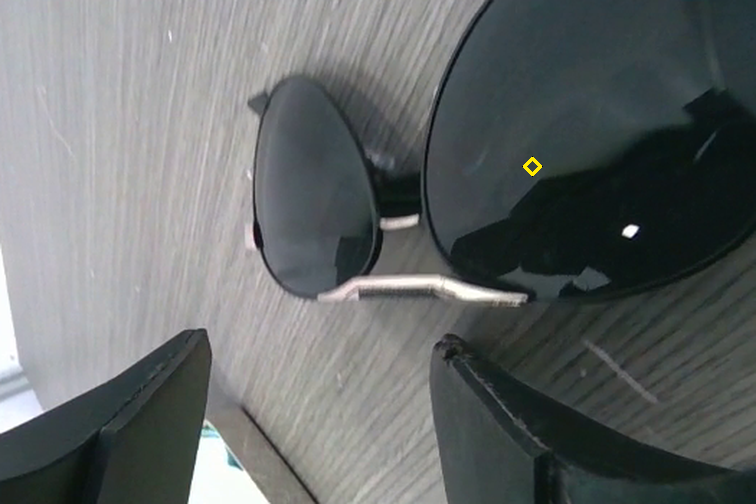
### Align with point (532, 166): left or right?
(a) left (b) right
b

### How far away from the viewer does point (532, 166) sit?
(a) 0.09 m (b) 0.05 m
a

